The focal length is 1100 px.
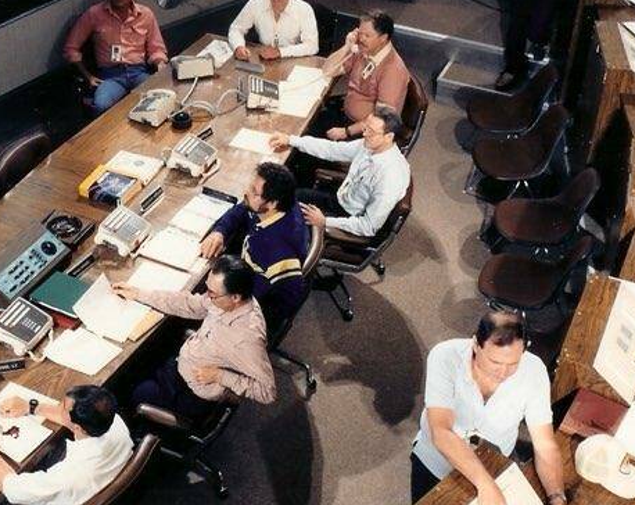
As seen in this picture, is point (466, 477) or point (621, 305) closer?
point (466, 477)

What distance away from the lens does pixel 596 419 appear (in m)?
4.34

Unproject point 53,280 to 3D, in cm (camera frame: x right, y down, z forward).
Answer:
(-115, 13, 475)

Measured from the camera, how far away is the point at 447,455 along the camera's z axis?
13.2 feet

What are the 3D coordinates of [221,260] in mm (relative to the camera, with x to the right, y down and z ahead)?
(-396, 32, 4525)

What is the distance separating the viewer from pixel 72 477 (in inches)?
154

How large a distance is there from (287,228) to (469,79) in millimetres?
3490

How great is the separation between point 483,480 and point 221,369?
1.13 metres

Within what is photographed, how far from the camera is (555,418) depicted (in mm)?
4597

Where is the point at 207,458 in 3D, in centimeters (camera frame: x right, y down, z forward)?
(-52, 95, 520)

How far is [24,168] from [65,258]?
3.01 ft

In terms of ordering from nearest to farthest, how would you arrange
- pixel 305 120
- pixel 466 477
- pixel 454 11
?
pixel 466 477 < pixel 305 120 < pixel 454 11

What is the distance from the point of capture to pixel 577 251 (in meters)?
5.48

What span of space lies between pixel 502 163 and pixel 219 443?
7.84 ft

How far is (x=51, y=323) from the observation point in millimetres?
4570

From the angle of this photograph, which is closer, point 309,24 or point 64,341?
point 64,341

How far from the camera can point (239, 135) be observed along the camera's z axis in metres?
5.86

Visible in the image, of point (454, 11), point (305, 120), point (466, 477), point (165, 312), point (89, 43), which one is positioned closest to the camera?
point (466, 477)

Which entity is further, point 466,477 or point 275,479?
point 275,479

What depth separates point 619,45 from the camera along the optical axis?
21.5 feet

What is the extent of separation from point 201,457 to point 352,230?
1324mm

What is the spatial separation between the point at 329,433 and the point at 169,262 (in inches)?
46.2

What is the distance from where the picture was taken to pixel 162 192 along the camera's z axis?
5.39 metres
